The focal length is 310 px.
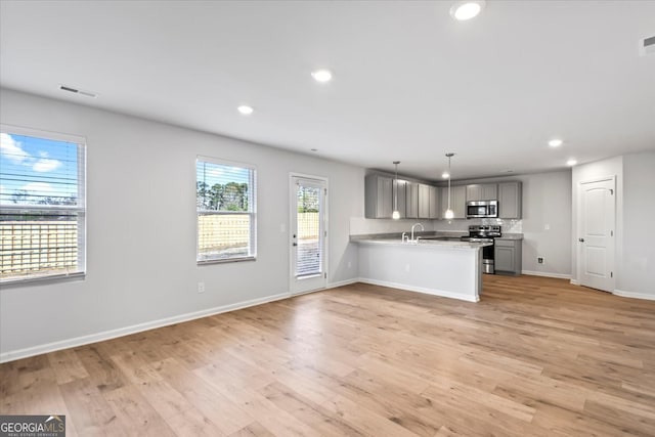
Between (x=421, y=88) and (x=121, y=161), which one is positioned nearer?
(x=421, y=88)

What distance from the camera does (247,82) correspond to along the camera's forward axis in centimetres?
273

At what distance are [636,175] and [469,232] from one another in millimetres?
3759

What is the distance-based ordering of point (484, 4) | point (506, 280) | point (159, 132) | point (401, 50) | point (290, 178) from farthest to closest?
point (506, 280) > point (290, 178) > point (159, 132) > point (401, 50) > point (484, 4)

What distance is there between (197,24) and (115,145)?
7.37 ft

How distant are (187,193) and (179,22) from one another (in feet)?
8.34

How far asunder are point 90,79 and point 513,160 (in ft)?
21.5

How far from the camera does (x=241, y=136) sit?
176 inches

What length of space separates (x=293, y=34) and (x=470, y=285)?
4.65 meters

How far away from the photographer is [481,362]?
290 cm

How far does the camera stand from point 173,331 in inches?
146

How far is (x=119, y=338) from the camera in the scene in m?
3.46

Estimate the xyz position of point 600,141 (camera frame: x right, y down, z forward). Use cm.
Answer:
(404, -114, 464)

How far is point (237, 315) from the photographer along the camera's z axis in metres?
4.30

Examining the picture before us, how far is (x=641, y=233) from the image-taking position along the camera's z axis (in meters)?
5.36

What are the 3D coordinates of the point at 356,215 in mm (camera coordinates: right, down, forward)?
(629, -66, 6746)

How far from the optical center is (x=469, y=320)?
162 inches

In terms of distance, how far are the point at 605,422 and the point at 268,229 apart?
4228 millimetres

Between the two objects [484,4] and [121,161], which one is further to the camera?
[121,161]

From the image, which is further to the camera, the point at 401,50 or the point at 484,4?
the point at 401,50

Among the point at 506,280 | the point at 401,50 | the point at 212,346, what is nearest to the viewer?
the point at 401,50

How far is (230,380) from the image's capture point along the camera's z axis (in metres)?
2.58

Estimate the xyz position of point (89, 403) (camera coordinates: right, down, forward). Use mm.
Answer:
(-1707, 1329, 2244)
